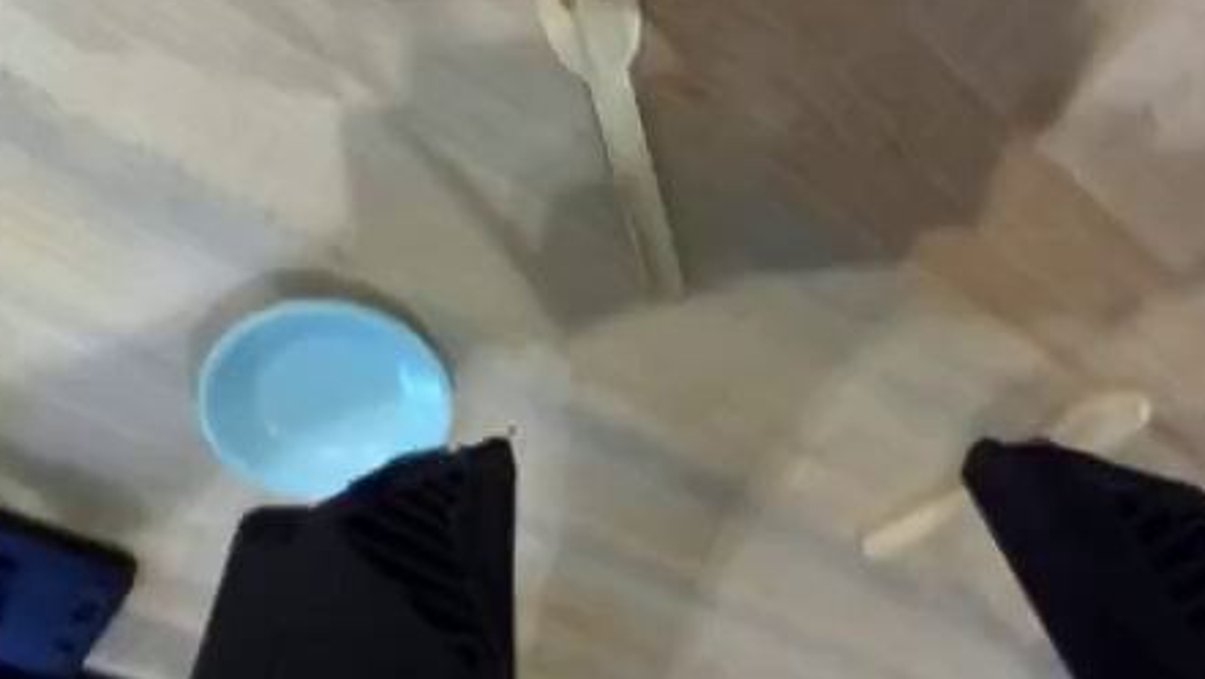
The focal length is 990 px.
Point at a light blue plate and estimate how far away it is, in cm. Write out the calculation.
Pixel: (323, 377)
Endpoints: (211, 441), (427, 343)
Size in the image = √((427 − 211)² + (441 − 343)²) = 237 px
True size ≈ 7.8 cm
Distance = focal length × true size / size in the image = 990 × 7.8 / 237 = 32.6 cm
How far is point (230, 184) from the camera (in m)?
0.27
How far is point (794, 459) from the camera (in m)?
0.36
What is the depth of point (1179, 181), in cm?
30.0
